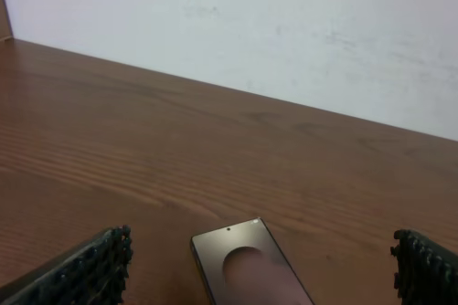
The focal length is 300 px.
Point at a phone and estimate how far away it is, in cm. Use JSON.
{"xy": [248, 276], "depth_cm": 26.0}
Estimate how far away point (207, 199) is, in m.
0.34
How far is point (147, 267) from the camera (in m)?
0.26
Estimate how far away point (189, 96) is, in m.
0.55
